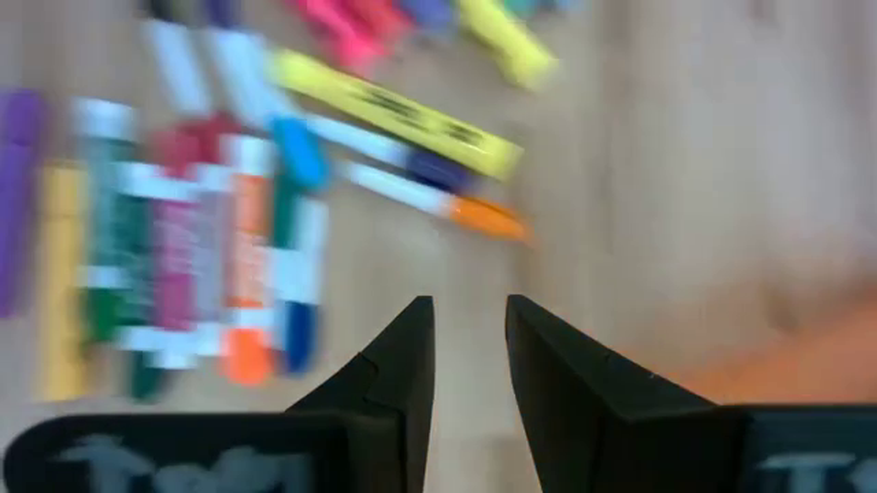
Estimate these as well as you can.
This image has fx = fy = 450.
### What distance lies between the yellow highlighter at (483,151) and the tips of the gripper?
Roughly 0.115 meters.

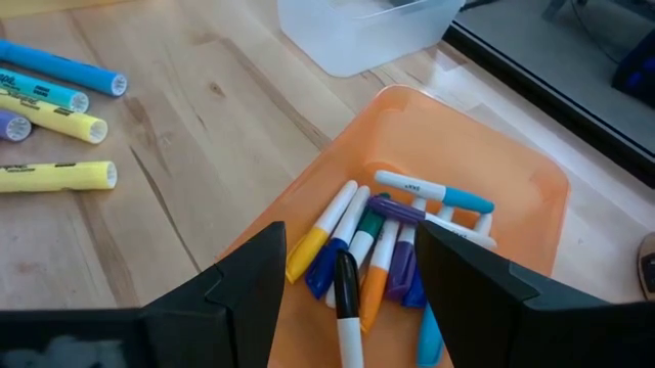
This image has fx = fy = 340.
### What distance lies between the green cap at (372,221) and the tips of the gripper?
Roughly 0.115 meters.

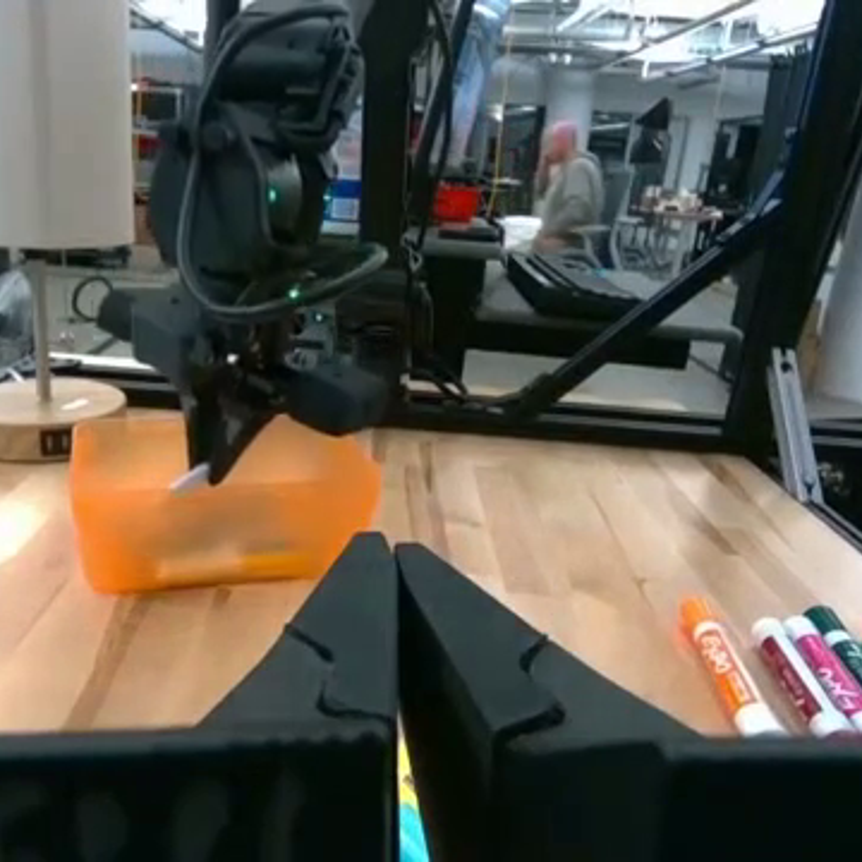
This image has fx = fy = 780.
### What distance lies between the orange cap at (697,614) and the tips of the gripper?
Roughly 0.343 meters.

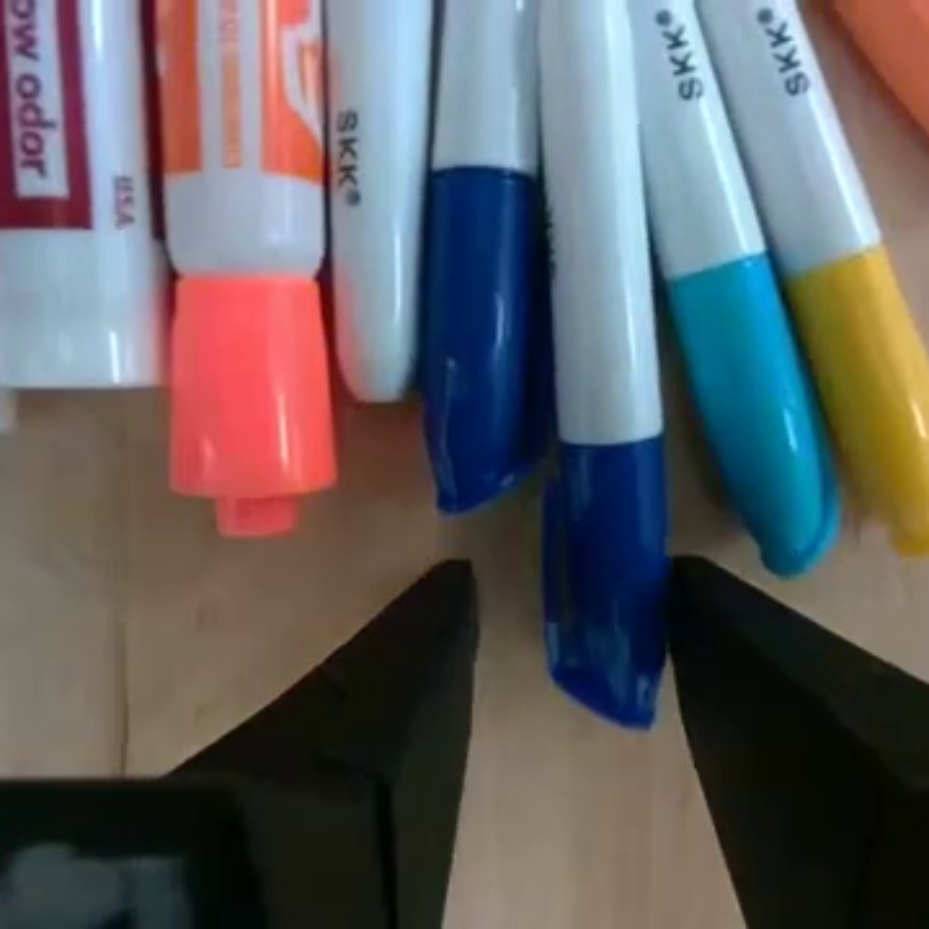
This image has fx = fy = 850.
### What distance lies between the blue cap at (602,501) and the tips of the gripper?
Roughly 0.020 meters.

